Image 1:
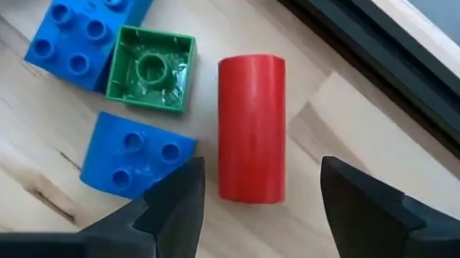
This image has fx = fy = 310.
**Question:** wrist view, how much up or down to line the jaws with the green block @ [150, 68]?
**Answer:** Go 30 mm up.

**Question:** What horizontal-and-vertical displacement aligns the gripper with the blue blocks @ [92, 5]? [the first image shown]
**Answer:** 70 mm to the left and 55 mm up in the end effector's frame.

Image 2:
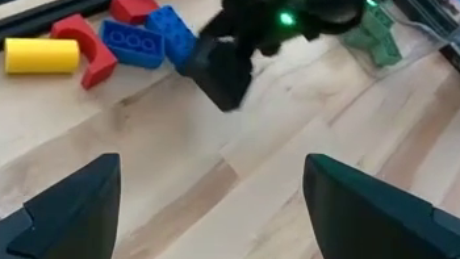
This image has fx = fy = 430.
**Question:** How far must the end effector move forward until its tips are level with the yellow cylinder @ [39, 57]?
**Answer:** Estimated 260 mm.

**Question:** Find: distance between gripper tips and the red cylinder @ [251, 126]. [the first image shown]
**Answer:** Looks like 21 mm.

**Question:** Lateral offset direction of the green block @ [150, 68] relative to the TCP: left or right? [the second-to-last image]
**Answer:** The answer is left.

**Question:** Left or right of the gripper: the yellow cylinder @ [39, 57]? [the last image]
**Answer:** That's left.

